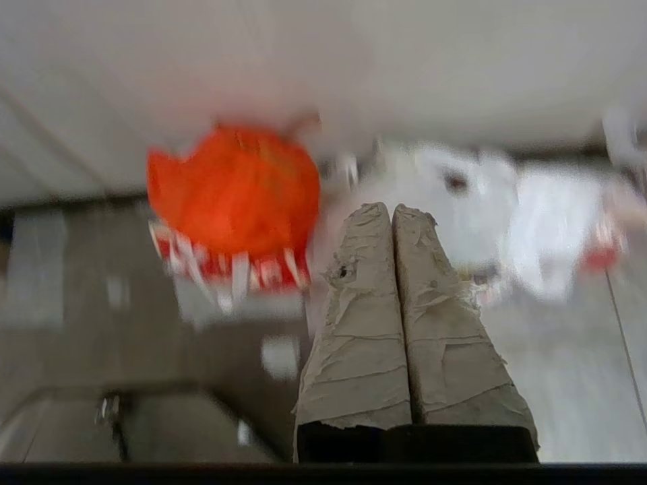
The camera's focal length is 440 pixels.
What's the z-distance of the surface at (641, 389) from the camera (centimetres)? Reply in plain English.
The camera sees the surface at (641, 389) at a depth of 72.9 cm.
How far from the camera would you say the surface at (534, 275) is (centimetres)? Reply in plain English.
The surface at (534, 275) is at a depth of 68.5 cm.
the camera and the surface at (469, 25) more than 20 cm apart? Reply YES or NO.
YES.
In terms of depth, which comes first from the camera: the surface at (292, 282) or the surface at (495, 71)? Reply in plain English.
Weighing the surface at (292, 282) against the surface at (495, 71) for camera distance, the nearer is the surface at (495, 71).
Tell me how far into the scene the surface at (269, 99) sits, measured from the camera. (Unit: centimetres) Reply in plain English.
The surface at (269, 99) lies at roughly 64.8 cm from the camera.
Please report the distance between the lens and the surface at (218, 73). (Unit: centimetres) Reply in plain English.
In camera coordinates, the surface at (218, 73) has a depth of 58.9 cm.
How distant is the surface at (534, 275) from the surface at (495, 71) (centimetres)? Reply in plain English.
The segment joining the surface at (495, 71) and the surface at (534, 275) has a length of 32.5 cm.
